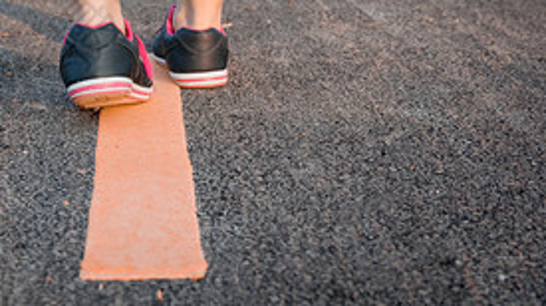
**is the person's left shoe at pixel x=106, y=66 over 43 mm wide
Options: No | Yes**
Yes

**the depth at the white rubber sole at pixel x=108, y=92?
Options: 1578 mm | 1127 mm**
1127 mm

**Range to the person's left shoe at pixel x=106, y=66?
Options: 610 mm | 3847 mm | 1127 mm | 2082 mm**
1127 mm

